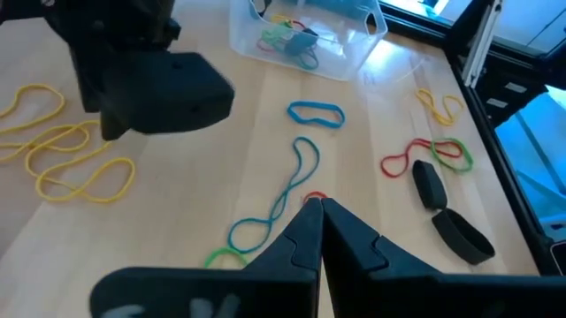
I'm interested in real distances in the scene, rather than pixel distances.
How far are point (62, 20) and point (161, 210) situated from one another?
142mm

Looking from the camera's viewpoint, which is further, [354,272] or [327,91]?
[327,91]

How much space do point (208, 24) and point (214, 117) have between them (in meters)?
0.281

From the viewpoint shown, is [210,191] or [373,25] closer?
[210,191]

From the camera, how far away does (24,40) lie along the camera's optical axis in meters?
0.292

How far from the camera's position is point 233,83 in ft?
1.115

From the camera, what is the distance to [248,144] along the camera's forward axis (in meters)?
0.294

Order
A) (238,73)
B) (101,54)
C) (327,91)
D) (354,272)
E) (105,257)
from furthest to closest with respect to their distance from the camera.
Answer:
(327,91)
(238,73)
(105,257)
(101,54)
(354,272)

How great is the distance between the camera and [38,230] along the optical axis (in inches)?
7.85

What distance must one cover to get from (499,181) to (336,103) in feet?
0.797

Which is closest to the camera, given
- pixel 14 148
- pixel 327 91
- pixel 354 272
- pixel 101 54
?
pixel 354 272

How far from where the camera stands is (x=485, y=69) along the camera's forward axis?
577 mm

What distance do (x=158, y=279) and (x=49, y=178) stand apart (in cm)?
25.1

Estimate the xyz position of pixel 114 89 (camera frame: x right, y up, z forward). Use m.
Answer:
(-0.090, 0.038, 0.149)

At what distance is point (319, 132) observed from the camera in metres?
0.333

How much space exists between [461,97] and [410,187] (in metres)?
0.251

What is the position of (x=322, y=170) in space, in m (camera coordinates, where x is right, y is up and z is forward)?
(0.038, -0.009, 0.300)

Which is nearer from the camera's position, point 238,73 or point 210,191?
point 210,191

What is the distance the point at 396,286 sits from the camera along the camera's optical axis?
4.6 centimetres

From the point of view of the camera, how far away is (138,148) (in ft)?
0.845

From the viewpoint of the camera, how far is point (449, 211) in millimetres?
293

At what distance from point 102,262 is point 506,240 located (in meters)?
0.392

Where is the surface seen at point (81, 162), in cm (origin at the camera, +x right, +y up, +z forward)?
(-17.0, 0.0, 23.6)
